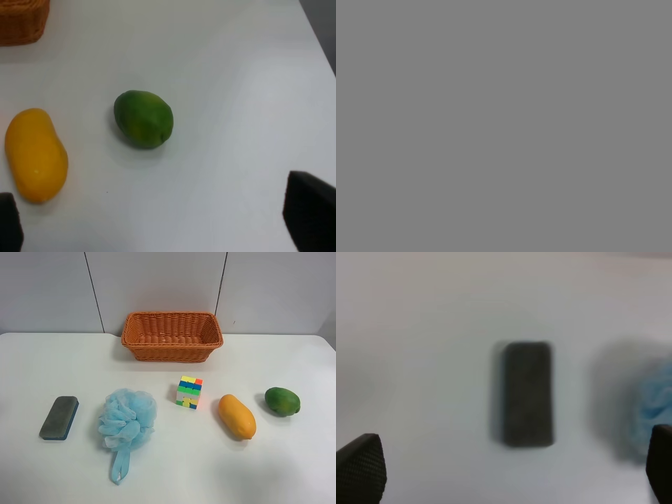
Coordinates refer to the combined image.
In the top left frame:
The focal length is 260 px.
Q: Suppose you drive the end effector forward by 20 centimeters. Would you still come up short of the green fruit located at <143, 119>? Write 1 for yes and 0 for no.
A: 0
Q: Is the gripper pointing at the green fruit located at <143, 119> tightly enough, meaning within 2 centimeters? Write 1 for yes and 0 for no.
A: 0
